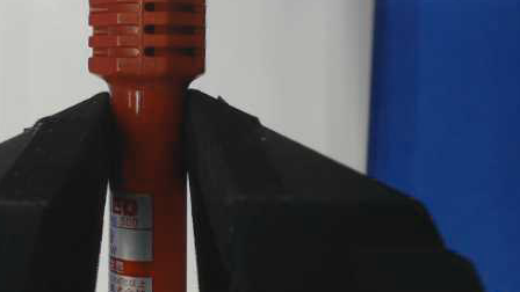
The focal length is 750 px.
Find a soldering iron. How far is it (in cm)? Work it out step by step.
Position in the image: (146, 103)
Edges: (88, 60), (203, 60)
Size in the image = 203 − 88 = 115 px
True size ≈ 2.3 cm
Distance from the camera = focal length × true size ÷ size in the image = 750 × 2.3 ÷ 115 = 15.0 cm
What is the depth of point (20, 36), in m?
0.308
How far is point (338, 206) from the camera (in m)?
0.082
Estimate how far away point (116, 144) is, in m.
0.152
